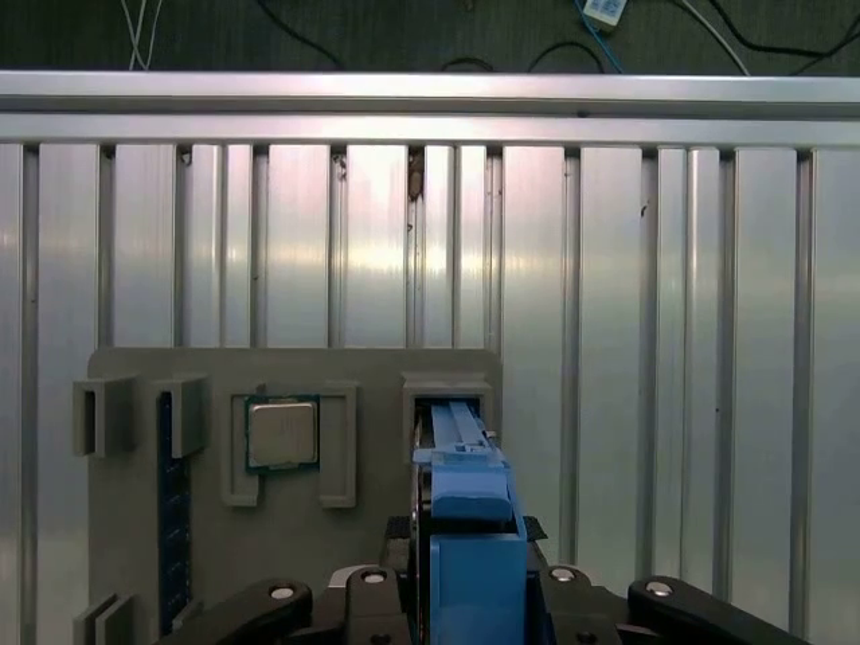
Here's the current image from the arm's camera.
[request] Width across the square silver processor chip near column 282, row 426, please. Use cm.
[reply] Best guess: 3.2 cm.
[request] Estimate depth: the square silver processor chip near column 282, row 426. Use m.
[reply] 0.256 m.
